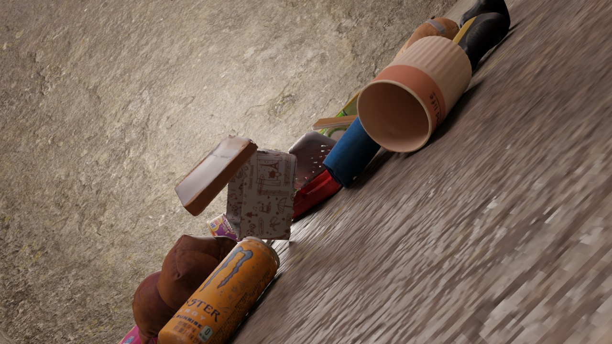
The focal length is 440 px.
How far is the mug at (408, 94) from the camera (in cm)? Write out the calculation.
Opposite edges: (371, 138), (461, 47)
Actual span ≈ 13.8 cm
Span in pixels = √((461 − 371)² + (138 − 47)²) = 128 px
Distance from the camera = focal length × actual span ÷ span in pixels = 440 × 13.8 ÷ 128 = 47.4 cm
